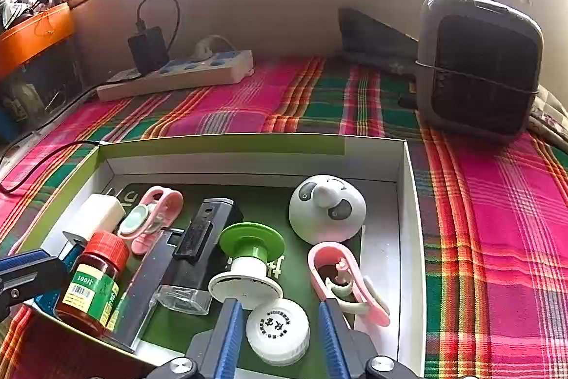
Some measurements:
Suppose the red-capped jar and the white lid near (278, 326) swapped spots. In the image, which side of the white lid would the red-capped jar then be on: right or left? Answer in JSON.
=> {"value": "right"}
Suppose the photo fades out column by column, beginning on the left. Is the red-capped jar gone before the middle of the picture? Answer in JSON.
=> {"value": "yes"}
